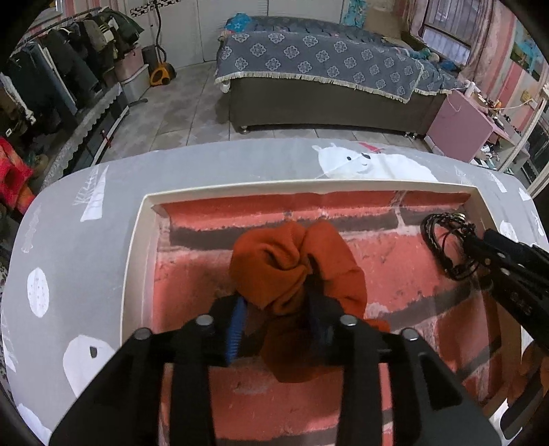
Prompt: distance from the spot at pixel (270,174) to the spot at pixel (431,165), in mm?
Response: Approximately 211 mm.

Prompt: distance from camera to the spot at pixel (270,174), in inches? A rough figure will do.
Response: Approximately 7 in.

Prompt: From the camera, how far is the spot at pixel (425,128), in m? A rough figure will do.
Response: Approximately 1.35 m.

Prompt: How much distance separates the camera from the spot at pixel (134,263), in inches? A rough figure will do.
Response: Approximately 5 in.

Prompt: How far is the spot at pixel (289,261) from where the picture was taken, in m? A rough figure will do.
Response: Approximately 0.11 m.

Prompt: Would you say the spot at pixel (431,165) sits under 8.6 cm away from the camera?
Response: No.

